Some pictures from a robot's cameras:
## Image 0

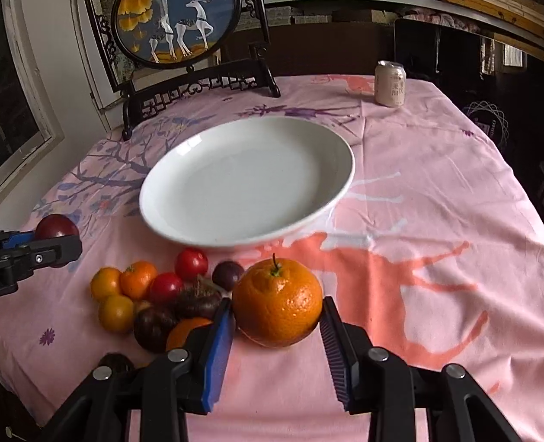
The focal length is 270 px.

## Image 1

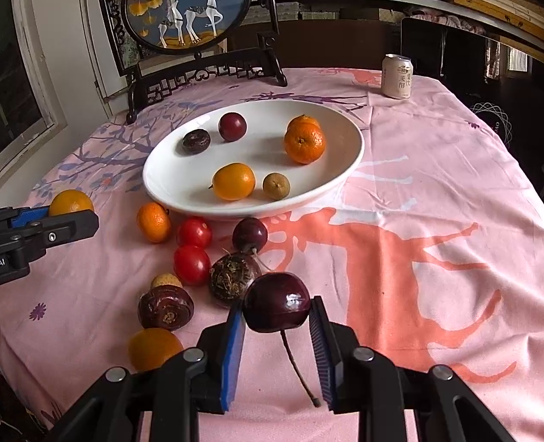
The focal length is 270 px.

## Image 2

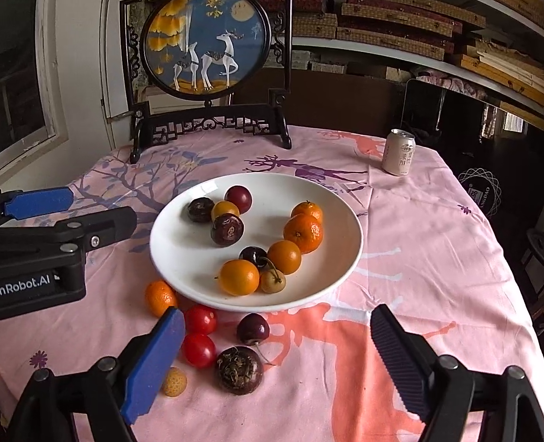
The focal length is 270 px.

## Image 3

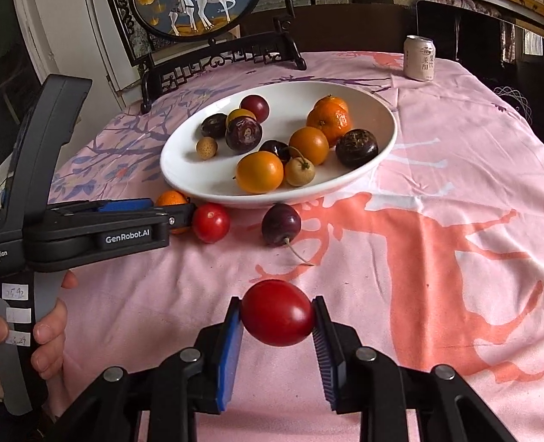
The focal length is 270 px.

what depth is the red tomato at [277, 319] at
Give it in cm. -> Approximately 10.1cm.
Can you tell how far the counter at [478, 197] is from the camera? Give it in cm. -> Approximately 18.8cm.
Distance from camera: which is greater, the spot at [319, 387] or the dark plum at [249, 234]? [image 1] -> The dark plum at [249, 234].
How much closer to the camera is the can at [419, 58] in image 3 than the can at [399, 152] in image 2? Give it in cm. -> 11.1cm.
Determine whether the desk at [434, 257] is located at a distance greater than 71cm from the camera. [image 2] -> Nope.
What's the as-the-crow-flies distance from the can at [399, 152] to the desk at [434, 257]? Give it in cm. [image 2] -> Approximately 26.4cm.
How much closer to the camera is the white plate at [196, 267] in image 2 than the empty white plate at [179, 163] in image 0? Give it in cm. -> 6.7cm.
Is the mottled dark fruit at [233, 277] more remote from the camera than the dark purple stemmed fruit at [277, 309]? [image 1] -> Yep.
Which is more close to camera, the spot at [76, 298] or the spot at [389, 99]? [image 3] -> The spot at [76, 298].
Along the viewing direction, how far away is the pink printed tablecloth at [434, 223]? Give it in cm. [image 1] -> Approximately 21.3cm.
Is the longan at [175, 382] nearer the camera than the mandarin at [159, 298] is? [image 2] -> Yep.
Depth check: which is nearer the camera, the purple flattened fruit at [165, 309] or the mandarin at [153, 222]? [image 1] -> The purple flattened fruit.
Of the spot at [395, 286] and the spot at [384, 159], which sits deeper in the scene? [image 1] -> The spot at [384, 159].
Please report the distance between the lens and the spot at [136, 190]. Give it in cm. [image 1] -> Approximately 31.0cm.
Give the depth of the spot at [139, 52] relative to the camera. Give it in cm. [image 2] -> Approximately 48.5cm.
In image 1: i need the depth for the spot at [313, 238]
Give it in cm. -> Approximately 22.1cm.
